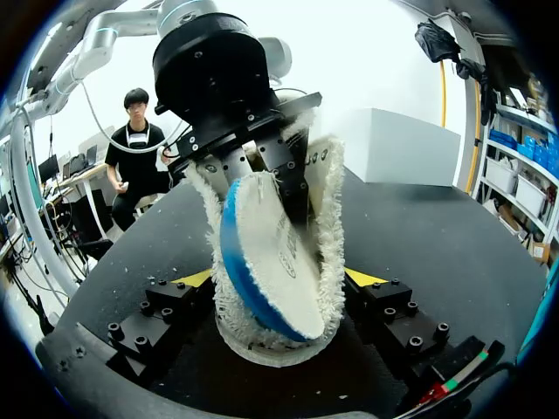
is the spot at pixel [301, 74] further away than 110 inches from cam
Nope
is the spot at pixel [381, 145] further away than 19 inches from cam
Nope
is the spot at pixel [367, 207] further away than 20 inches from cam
Nope
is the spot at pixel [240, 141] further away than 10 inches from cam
Nope
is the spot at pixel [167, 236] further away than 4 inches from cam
Yep
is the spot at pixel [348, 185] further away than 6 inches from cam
Yep
